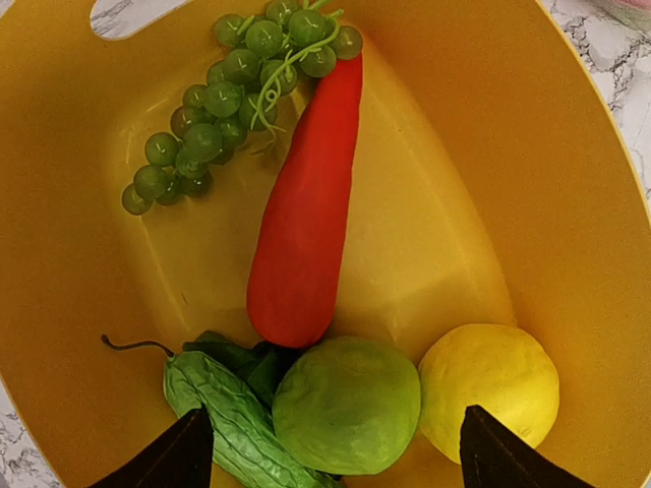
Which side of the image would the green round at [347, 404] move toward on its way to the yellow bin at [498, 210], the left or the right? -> Right.
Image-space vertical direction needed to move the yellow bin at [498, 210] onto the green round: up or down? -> Down.
